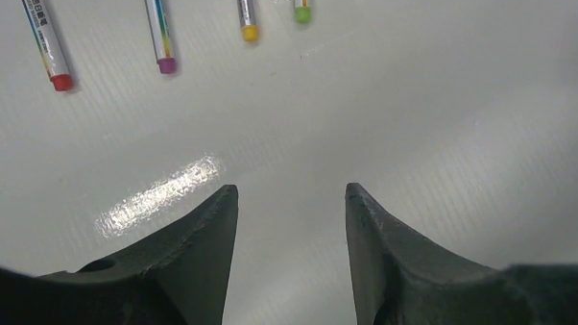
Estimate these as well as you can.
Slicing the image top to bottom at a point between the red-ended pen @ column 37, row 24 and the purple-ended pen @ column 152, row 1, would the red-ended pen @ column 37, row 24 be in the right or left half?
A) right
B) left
B)
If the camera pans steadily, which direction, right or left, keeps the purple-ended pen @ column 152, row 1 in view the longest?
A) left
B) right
A)
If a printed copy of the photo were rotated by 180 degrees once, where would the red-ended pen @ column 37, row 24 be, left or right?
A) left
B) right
B)
